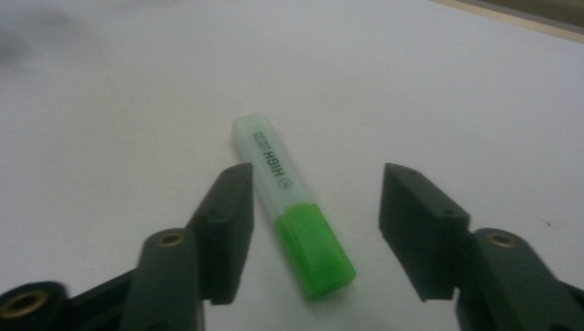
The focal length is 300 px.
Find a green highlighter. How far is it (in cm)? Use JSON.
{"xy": [294, 203], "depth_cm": 15.8}
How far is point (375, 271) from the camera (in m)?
0.146
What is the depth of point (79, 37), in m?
0.291
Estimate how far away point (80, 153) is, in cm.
19.1
